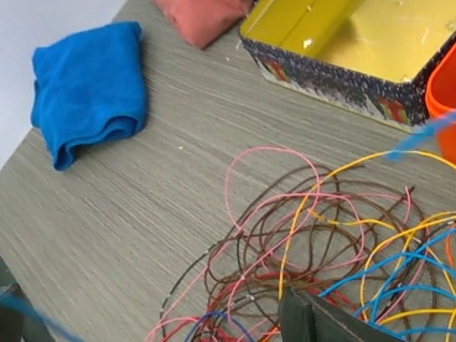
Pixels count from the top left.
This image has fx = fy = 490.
In the picture, does the glossy yellow tin at column 369, row 10 sit to the left or to the right of the jaws of the gripper?
(A) left
(B) right
Answer: B
would the gripper's fingertips end up beyond the glossy yellow tin at column 369, row 10 after going 50cm forward?
(A) No
(B) Yes
Answer: B
